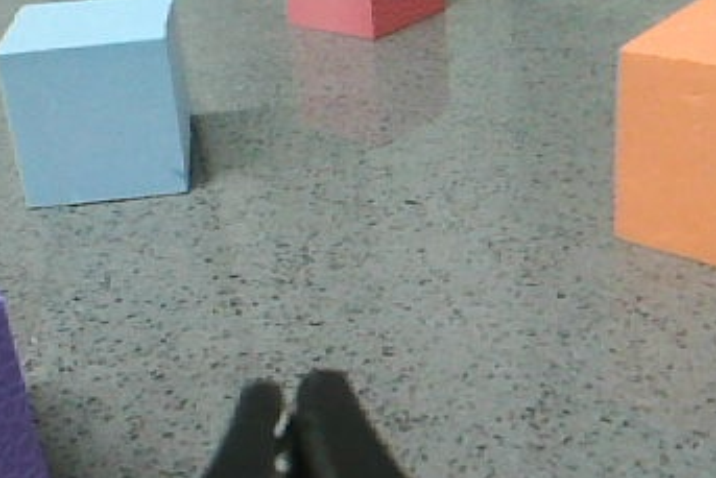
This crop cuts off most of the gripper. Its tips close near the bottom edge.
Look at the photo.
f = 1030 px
tool tip to the smooth blue block seen at <86, 67> along axis	25.0 centimeters
hand lateral shift for the smooth blue block seen at <86, 67>	left: 7.4 centimeters
